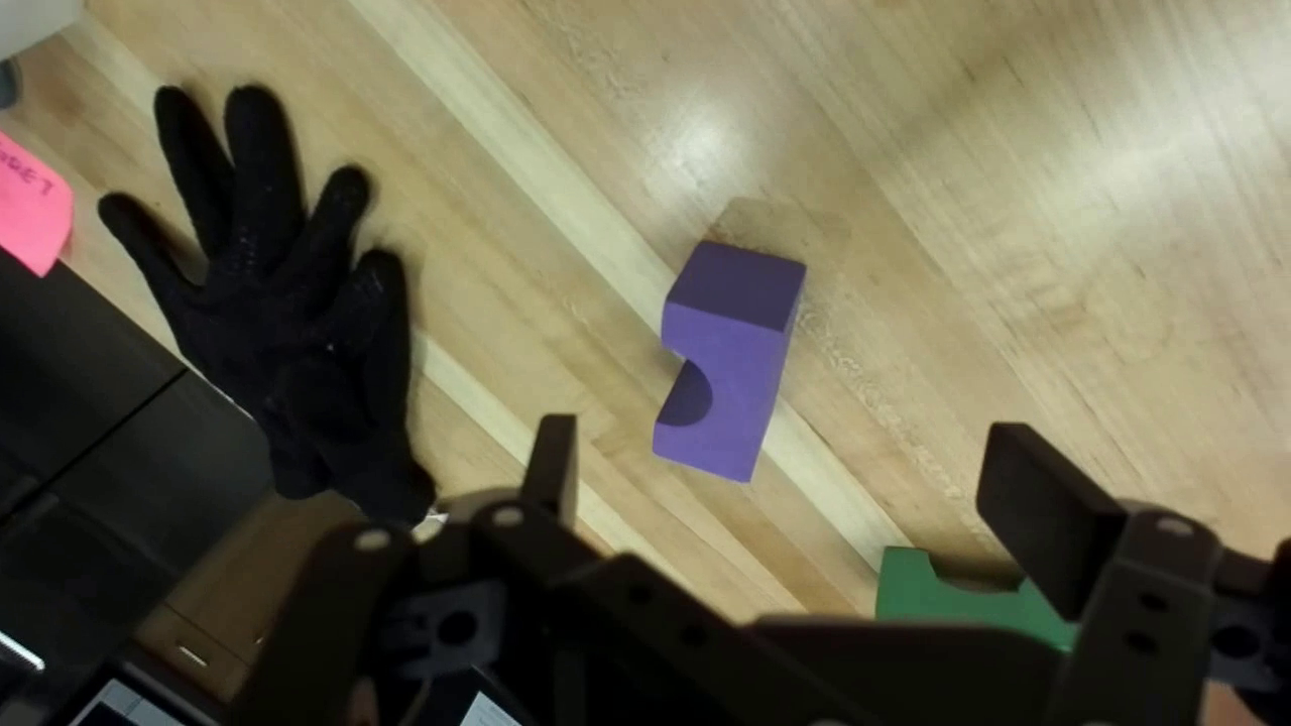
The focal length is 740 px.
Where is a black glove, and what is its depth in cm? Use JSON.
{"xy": [292, 301], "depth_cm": 32.7}
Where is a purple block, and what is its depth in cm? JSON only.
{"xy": [731, 373], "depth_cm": 23.6}
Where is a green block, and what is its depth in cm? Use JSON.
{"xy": [957, 594], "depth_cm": 29.8}
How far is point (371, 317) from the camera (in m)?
0.309
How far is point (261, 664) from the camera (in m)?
0.083
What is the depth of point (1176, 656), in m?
0.081
